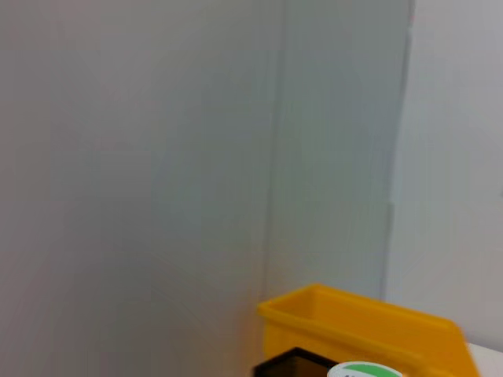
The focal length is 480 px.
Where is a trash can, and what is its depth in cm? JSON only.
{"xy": [369, 325], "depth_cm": 60.3}
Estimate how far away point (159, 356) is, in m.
0.479
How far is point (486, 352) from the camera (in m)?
0.794
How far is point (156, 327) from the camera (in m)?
0.472
